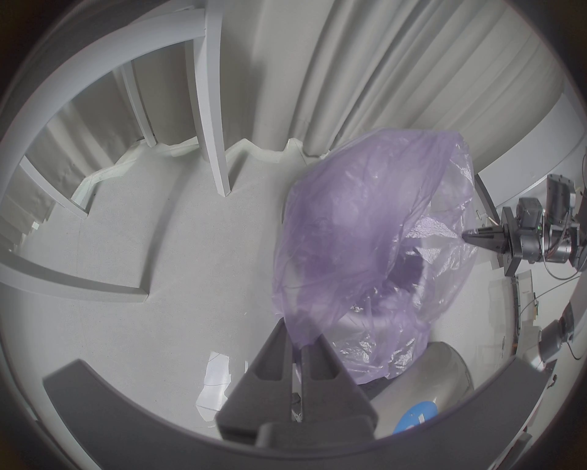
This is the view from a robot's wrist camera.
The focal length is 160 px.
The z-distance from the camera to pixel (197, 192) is 0.392 meters.
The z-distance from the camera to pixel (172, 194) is 0.371 meters.
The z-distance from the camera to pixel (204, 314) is 0.299 meters.
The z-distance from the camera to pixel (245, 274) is 0.353 meters.
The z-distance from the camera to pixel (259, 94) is 0.319 meters.
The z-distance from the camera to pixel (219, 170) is 0.312 meters.
